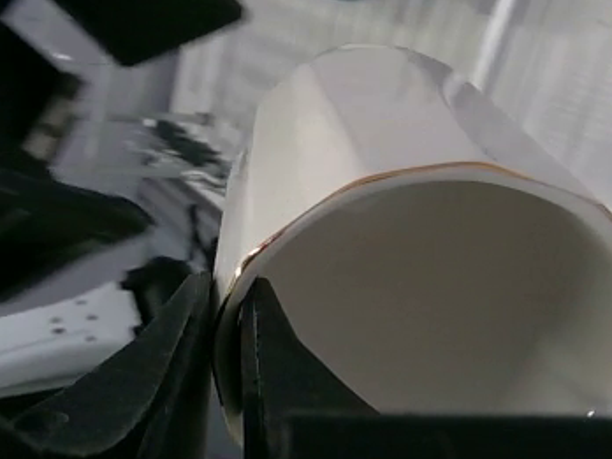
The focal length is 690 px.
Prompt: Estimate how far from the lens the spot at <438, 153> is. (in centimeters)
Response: Approximately 12.1 centimeters

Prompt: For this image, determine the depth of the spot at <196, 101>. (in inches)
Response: Approximately 31.6 inches

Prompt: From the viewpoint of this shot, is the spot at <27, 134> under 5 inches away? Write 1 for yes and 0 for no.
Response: 0

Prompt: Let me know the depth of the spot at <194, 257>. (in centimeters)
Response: Approximately 78.9 centimeters

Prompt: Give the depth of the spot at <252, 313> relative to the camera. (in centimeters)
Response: Approximately 11.6 centimeters

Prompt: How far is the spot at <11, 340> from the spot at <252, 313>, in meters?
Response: Approximately 0.502 meters

